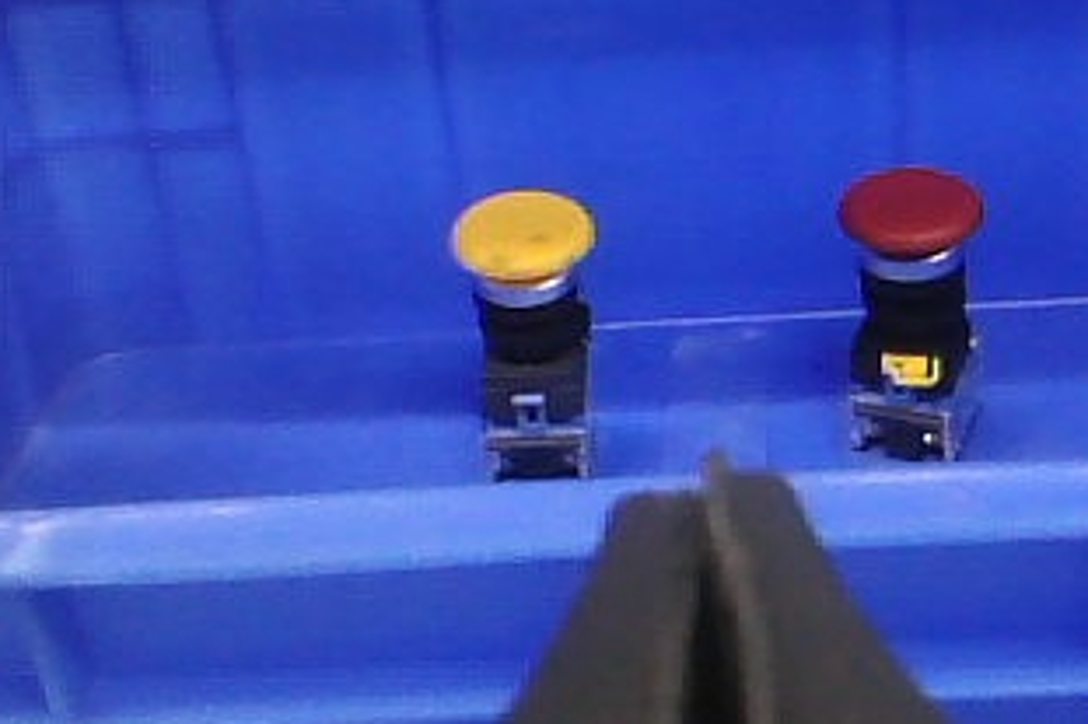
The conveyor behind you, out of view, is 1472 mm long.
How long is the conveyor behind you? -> The conveyor behind me is 1472 mm long.
Does the red button at column 911, row 211 surpass 2 cm in width? -> yes
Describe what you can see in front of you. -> I see two mushroom-head push buttons standing upright in a blue plastic container, a yellow one on the left and a red one on the right. Both have dark bodies with a silver ring under the cap. The tips of my gripper are at the bottom of the view, in front of the container's rim.
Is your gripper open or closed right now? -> My gripper is closed, or very nearly so, with its fingertips close together.
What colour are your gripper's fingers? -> Dark grey
